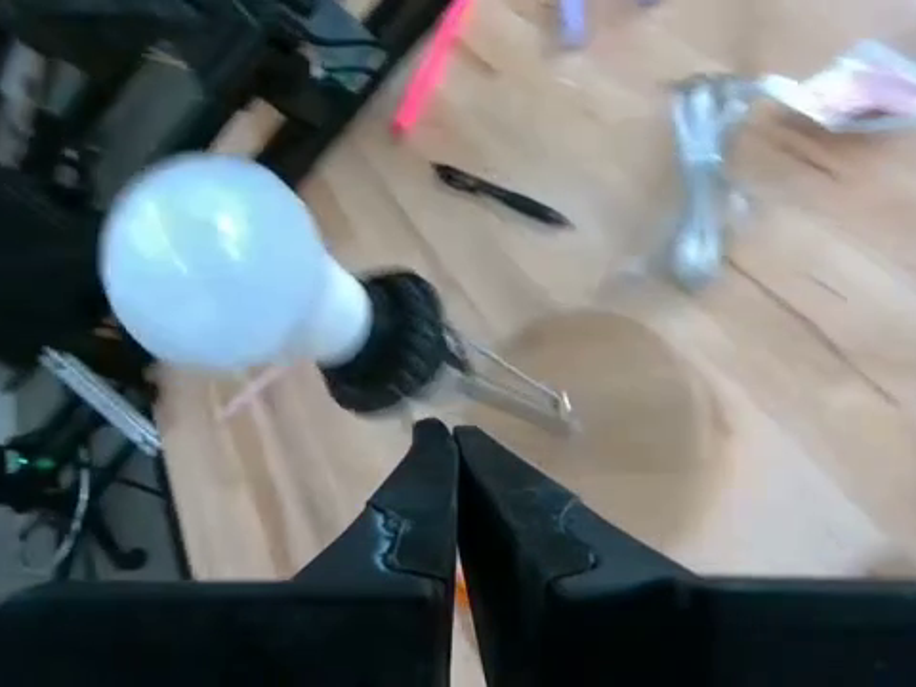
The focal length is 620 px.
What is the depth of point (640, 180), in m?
0.380
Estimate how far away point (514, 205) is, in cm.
42.8
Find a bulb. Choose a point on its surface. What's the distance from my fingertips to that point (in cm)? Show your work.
Where the fingertips would meet: at (454, 452), depth ≈ 10.9 cm
Bulb: at (229, 292), depth ≈ 14.8 cm
Ahead = object depth − fingertip depth = 14.8 − 10.9 = 3.9 cm
Right of the fingertips ≈ -5.0 cm
Down from the fingertips ≈ -3.1 cm
Distance = √(ahead² + right² + down²) = √(3.9² + (-5.0)² + (-3.1)²) = 7.1 cm
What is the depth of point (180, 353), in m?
0.158
